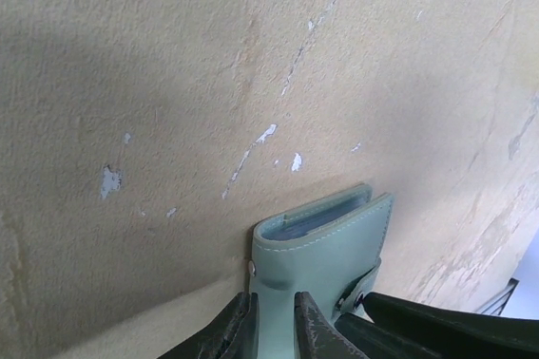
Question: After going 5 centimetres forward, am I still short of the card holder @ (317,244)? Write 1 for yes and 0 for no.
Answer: 0

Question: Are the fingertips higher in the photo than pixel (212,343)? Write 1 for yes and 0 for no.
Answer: 1

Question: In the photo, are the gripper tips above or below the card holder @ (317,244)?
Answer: below

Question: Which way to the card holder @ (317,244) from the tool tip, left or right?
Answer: right

